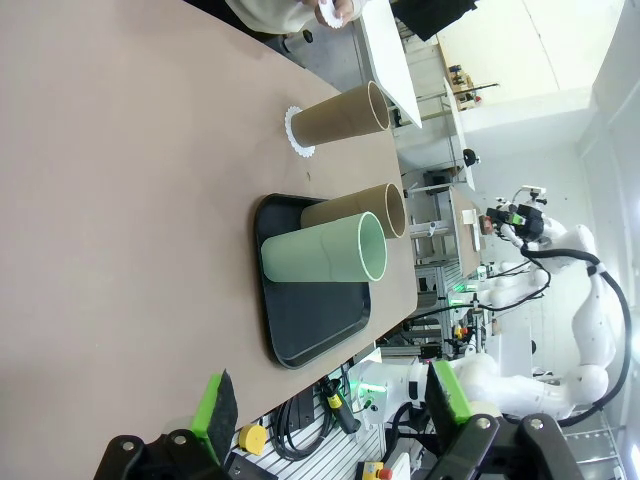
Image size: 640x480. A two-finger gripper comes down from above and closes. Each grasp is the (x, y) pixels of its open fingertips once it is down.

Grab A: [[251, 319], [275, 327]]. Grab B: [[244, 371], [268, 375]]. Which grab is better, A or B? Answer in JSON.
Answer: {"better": "A", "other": "misses"}

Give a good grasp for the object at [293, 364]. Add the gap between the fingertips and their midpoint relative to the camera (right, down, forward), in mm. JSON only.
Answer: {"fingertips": [[302, 343], [320, 364]], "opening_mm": 64, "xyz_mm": [-11, 185, 572]}

